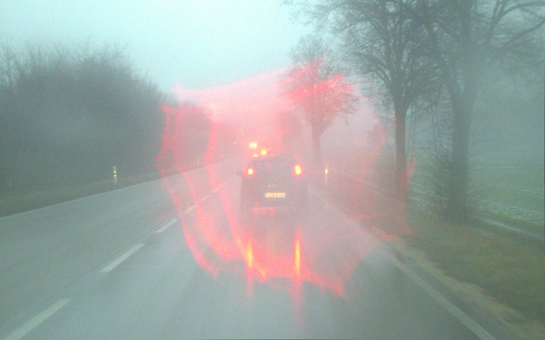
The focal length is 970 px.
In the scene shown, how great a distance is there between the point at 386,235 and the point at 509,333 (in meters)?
9.56

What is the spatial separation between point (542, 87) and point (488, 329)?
51.8 ft

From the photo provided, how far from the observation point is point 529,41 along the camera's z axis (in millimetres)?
24033

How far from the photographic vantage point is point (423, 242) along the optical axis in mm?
17198

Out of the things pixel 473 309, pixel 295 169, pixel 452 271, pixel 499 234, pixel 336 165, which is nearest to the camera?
pixel 473 309

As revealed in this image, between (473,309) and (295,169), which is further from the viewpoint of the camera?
(295,169)

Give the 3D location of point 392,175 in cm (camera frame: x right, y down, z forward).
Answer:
(487, 36, 3889)

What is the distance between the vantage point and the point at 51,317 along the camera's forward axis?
8.96m

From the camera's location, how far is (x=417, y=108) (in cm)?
3882

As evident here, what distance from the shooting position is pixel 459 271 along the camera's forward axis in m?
12.4

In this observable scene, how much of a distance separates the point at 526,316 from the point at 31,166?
36.9m

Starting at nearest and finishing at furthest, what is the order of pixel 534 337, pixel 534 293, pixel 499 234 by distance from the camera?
pixel 534 337, pixel 534 293, pixel 499 234

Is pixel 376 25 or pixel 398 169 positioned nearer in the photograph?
pixel 376 25

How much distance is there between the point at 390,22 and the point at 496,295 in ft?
57.9

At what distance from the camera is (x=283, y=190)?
22493 mm

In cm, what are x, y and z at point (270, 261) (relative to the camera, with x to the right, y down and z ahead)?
(1, 218, 2247)

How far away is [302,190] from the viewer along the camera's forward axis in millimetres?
22501

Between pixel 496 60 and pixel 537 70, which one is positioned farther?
pixel 496 60

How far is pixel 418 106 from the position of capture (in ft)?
127

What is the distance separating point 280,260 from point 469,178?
7.49m

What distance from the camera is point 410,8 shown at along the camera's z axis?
26.8 m

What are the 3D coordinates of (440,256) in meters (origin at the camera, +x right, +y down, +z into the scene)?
(2.48, 1.30, 14.14)

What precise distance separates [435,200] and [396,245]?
11.8 m
